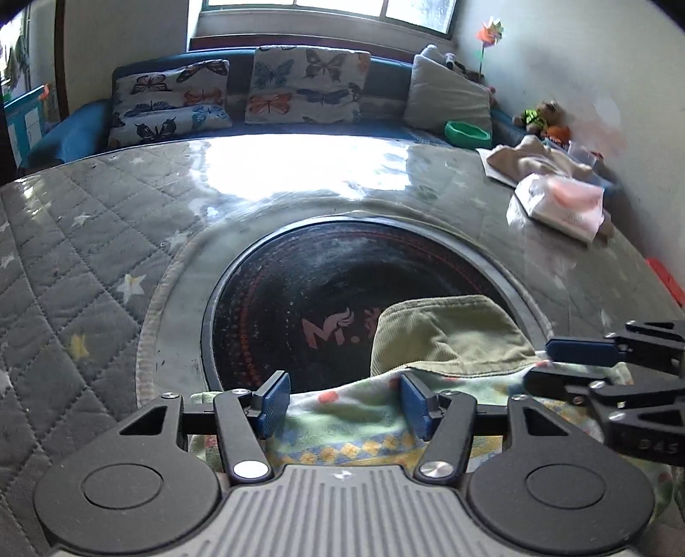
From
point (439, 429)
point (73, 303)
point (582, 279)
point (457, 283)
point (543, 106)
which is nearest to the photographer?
point (439, 429)

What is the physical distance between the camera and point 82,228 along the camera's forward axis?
0.738 feet

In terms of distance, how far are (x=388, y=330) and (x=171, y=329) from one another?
13.7cm

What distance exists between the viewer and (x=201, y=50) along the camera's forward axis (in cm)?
119.3

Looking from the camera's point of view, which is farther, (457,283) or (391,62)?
(391,62)

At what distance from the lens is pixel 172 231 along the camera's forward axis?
238mm

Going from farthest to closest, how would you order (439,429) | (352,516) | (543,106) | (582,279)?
(543,106)
(582,279)
(439,429)
(352,516)

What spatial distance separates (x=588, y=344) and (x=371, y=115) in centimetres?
180.1

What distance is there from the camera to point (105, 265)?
0.200m

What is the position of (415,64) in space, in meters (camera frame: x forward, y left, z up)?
(1.463, -0.420, 1.399)

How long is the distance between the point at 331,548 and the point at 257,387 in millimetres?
136

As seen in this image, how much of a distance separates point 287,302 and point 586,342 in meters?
0.203

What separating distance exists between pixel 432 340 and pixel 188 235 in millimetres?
205

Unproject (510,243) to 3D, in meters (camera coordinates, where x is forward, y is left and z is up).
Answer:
(0.311, -0.182, 0.063)

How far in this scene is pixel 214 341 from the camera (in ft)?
0.594

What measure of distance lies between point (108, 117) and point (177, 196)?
1455 millimetres

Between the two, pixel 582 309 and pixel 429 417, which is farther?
pixel 582 309

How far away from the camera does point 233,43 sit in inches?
52.91

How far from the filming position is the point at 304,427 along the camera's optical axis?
0.422ft

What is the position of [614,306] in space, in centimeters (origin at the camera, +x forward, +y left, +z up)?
(27.7, -32.2, -0.8)

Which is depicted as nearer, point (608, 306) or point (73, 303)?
point (73, 303)

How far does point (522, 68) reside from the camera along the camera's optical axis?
4.880 feet

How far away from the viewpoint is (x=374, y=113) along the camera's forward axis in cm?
159.6
